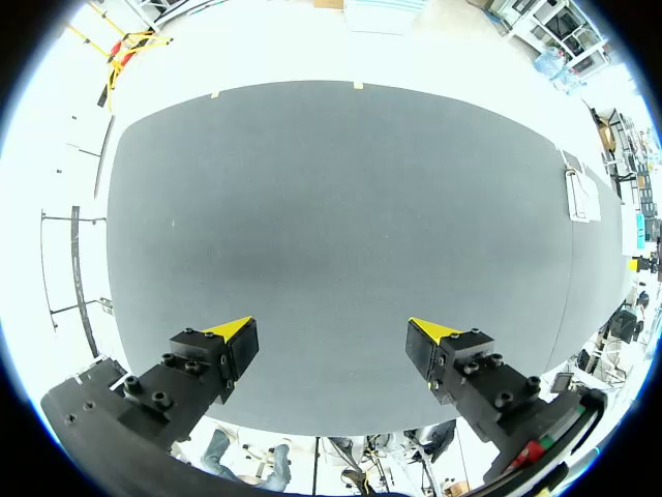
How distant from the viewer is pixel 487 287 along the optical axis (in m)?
0.314

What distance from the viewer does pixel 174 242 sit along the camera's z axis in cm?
31.6

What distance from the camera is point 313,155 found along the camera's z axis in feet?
1.014

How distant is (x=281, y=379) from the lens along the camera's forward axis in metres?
0.323

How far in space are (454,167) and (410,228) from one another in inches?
5.43

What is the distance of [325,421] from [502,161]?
61.4 cm

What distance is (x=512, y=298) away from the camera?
314 millimetres

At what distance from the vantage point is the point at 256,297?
0.318 m

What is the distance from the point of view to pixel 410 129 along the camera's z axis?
0.306 meters

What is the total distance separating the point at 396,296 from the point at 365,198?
154 millimetres

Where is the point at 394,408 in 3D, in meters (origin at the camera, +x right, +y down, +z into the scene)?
(0.122, 0.311, 0.323)

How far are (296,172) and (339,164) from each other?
0.066 metres

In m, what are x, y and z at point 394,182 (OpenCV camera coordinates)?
(0.096, -0.095, 0.310)

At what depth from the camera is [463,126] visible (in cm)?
30.4

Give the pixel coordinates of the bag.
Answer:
(579, 194)
